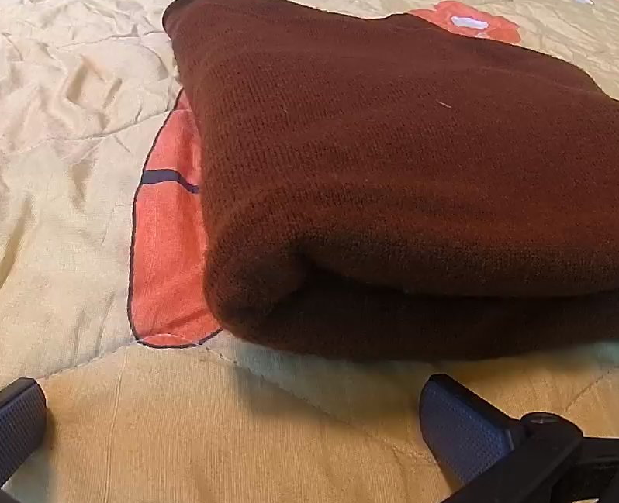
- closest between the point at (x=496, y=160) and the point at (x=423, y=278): the point at (x=423, y=278)
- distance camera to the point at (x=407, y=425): 15 cm
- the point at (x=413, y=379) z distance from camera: 16 cm
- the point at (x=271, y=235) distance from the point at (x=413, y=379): 6 cm
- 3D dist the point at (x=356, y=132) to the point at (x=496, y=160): 5 cm
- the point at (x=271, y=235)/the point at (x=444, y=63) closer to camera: the point at (x=271, y=235)
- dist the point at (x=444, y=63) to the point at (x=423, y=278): 15 cm
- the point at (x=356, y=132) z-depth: 18 cm
